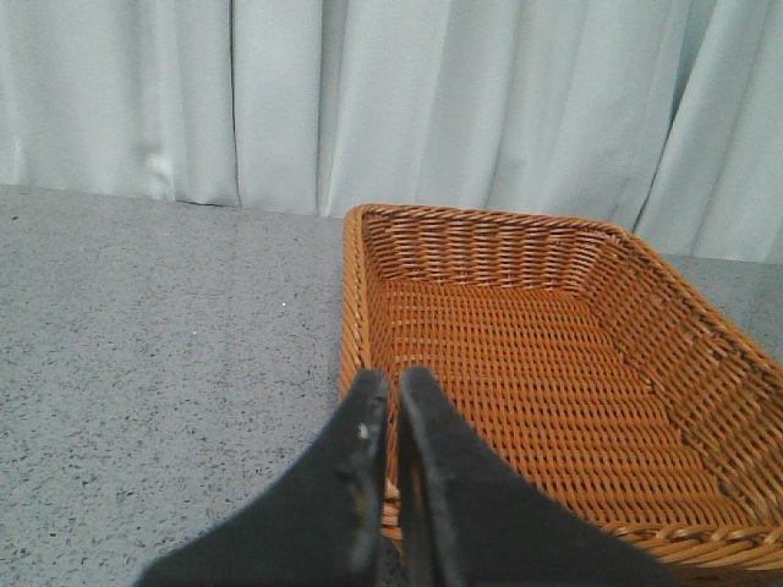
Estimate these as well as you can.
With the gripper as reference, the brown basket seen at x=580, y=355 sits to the right.
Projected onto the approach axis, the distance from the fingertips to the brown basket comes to 28cm.
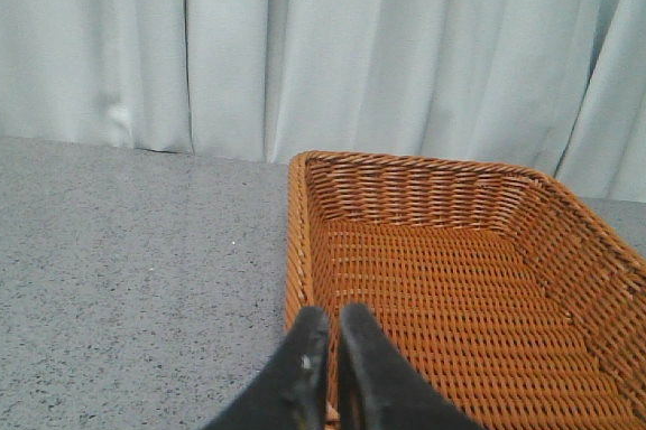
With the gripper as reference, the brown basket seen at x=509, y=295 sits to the right.
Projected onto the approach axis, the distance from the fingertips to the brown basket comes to 27cm.
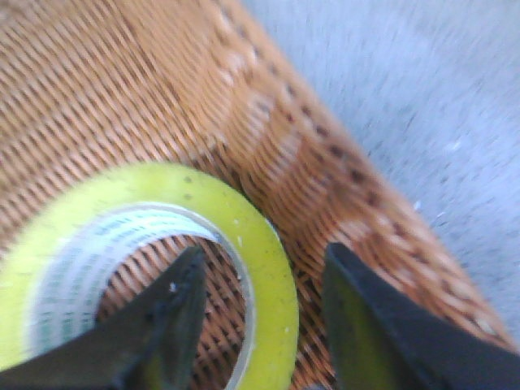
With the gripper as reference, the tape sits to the left.
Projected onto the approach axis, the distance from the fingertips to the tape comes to 3cm.
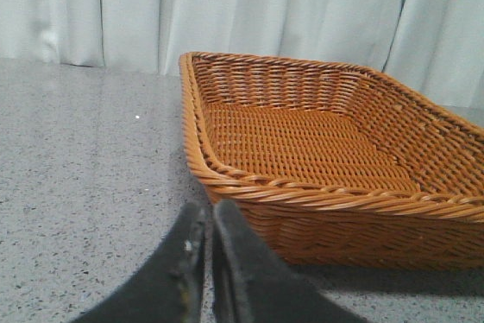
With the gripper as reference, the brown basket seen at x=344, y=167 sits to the right.
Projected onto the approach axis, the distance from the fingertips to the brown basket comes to 24cm.
